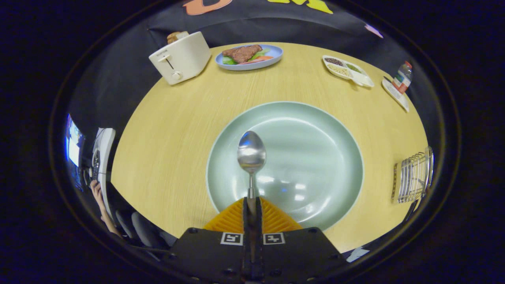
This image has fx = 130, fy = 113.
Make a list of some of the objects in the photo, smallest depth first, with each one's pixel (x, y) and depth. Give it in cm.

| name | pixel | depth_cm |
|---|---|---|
| light green plate | [313, 170] | 15.6 |
| cooked steak | [242, 54] | 27.7 |
| blue oval plate | [276, 52] | 28.9 |

